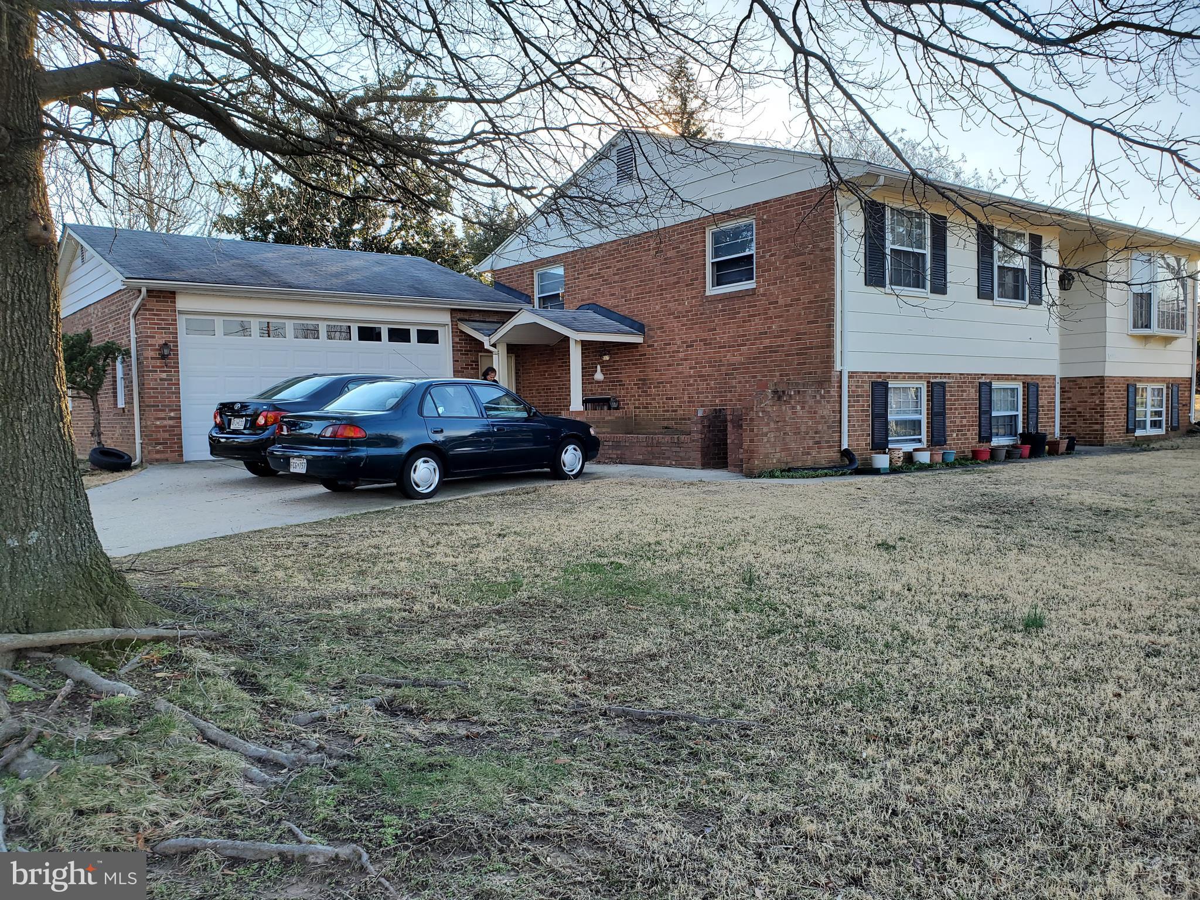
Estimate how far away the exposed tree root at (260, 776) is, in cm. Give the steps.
Opposite edges: (243, 767), (277, 784)
Actual size ≈ 13.7 cm
Size in pixels = √((277 - 243)² + (784 - 767)²) = 38 px
Focal length ≈ 900 px
Distance = focal length · actual size / size in pixels = 900 · 13.7 / 38 = 324.5 cm
